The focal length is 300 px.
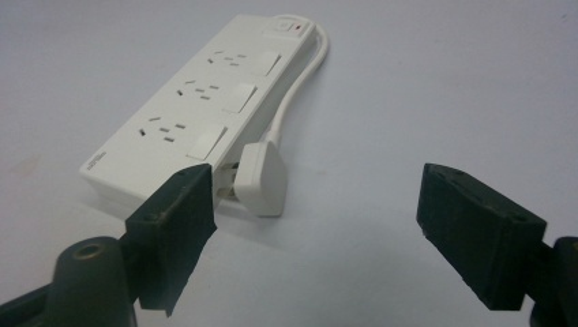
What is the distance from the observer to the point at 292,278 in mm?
156

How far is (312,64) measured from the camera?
0.826 feet

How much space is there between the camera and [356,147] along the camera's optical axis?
0.21 metres

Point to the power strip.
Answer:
(198,115)

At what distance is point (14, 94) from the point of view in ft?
0.96

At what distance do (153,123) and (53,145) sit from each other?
10.3 cm

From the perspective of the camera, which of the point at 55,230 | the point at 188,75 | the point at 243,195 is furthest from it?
the point at 188,75

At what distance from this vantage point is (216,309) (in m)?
0.15

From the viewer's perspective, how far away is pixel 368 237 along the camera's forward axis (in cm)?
16.5

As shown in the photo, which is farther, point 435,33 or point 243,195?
point 435,33

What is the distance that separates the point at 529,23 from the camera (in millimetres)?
283

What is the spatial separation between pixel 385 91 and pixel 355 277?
0.15 meters

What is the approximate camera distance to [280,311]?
146mm

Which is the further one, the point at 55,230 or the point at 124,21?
the point at 124,21

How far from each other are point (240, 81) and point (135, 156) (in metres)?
0.09

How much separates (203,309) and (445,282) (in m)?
0.12

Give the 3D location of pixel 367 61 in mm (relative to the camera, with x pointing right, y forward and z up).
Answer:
(71, 268, 92)

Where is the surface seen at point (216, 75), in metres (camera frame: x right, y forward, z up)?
(-0.058, 0.236, 0.070)
